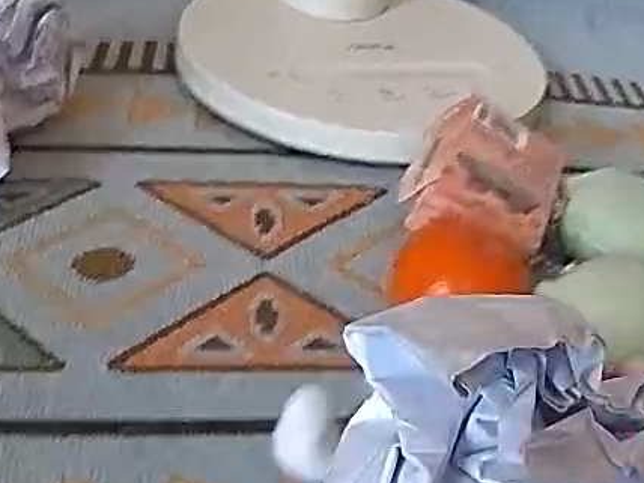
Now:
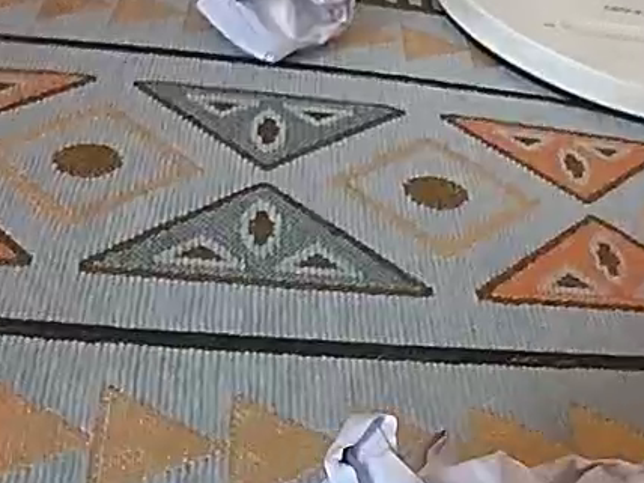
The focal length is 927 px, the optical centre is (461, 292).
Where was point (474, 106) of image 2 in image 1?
[177, 169]
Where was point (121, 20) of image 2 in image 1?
out of view
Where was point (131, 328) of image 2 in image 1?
out of view
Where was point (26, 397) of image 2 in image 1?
out of view
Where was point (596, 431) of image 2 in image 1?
out of view
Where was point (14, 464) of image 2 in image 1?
out of view
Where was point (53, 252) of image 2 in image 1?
out of view
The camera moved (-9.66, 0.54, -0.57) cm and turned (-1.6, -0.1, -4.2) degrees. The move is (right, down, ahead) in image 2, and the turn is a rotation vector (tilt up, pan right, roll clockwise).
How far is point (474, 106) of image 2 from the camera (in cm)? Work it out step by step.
Match in image 1: (177, 169)
Lens distortion: too large to triangulate
Depth ~ 30.8 cm
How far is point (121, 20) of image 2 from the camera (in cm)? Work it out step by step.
Match in image 1: out of view, so can't triangulate
Depth ~ 29.1 cm
